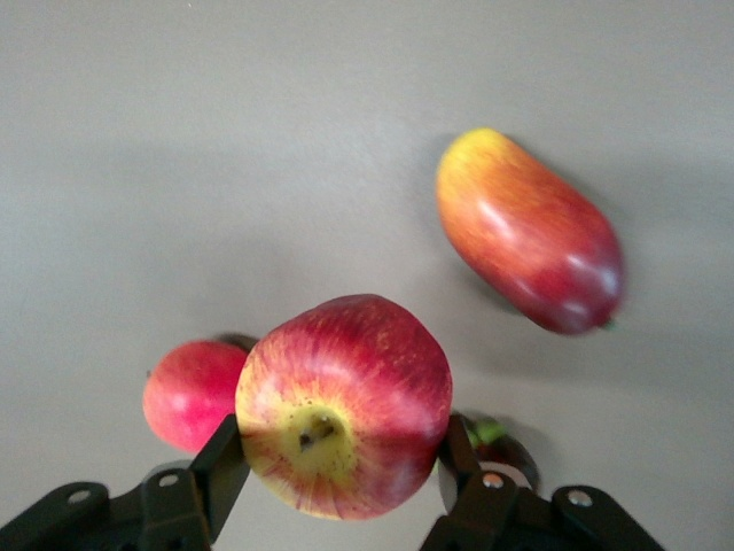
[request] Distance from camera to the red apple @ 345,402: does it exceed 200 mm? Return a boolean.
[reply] False
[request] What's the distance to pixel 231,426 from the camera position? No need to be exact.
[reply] Around 145 mm.
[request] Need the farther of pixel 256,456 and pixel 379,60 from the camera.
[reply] Pixel 379,60.
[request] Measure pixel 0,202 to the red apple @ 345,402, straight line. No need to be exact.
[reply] Around 409 mm.
